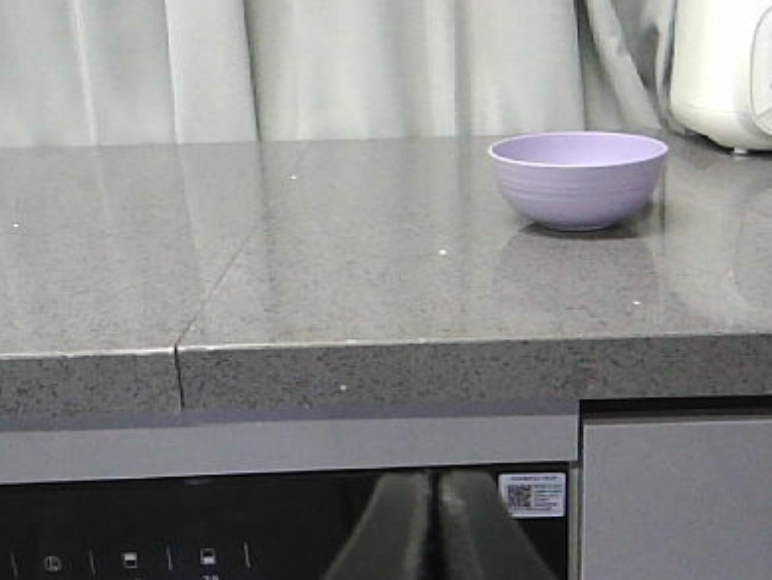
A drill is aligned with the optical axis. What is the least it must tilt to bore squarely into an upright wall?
19 deg
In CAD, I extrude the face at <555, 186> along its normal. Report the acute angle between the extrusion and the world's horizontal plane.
23 deg
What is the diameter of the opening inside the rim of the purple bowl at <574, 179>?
12.5 cm
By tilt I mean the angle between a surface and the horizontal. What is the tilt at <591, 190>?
66 deg
